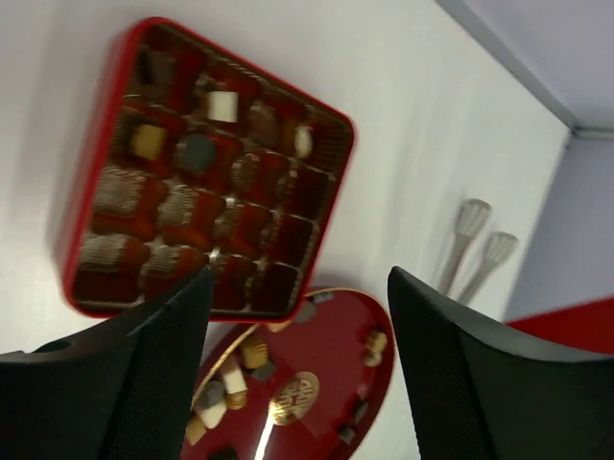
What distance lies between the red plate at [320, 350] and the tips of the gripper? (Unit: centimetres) 32.3 centimetres
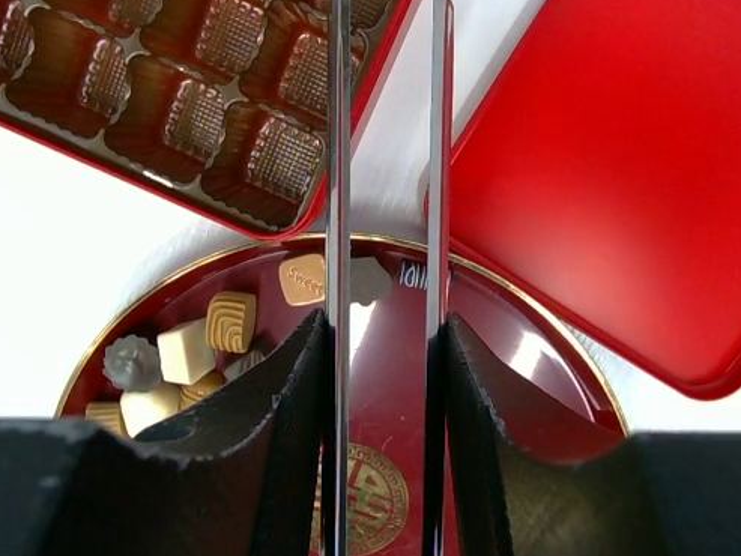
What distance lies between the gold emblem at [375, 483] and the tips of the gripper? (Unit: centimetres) 19.6 centimetres
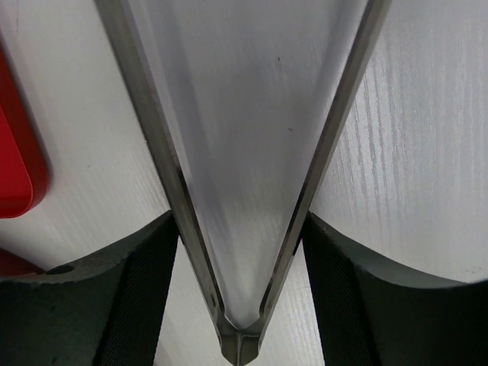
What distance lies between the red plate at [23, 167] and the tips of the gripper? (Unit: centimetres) 11.6 centimetres
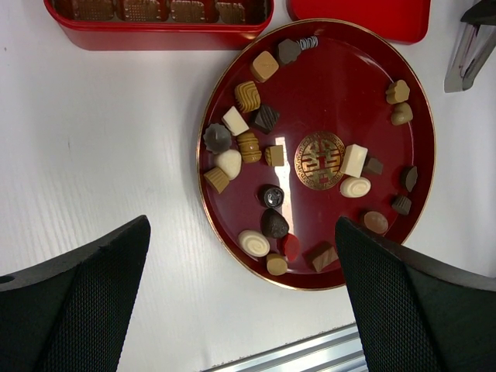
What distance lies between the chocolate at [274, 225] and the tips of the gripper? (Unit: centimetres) 19.4 centimetres
